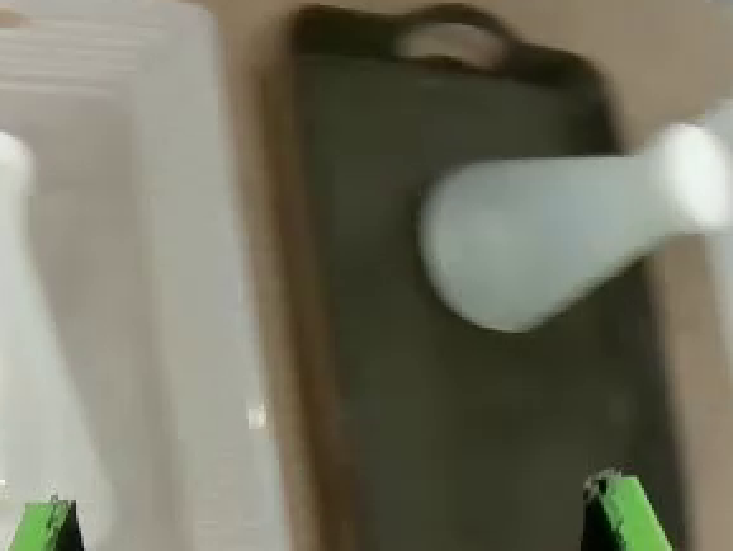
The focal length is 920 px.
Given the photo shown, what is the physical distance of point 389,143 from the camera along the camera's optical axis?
54.2cm

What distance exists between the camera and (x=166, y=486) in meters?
0.42

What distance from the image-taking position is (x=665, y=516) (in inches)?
24.22

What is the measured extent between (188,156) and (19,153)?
3.00 inches

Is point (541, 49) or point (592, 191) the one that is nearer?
point (592, 191)

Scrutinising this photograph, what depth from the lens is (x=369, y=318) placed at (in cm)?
50.7

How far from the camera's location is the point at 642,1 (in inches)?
30.04

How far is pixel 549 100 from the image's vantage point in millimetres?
641

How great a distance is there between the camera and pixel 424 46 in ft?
1.89

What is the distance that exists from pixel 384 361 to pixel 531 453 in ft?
0.41

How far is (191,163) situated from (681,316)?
44.5 centimetres

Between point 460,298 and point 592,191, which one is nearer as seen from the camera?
point 592,191

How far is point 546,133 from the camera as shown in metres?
0.63

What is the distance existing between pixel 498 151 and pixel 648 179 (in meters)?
0.17

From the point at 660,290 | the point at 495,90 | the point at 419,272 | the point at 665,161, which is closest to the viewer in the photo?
the point at 665,161

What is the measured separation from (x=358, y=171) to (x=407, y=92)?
0.233 feet

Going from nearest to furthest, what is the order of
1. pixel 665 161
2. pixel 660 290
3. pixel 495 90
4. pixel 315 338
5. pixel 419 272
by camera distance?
1. pixel 665 161
2. pixel 315 338
3. pixel 419 272
4. pixel 495 90
5. pixel 660 290

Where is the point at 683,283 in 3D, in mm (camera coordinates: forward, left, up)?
(703, -252, -7)

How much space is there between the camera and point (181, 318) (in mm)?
412

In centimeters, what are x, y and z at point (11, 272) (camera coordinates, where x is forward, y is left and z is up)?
(33.0, 13.4, 0.0)

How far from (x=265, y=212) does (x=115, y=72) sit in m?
0.11

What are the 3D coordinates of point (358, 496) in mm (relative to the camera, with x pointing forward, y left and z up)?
(471, 3, -115)

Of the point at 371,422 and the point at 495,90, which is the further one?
the point at 495,90
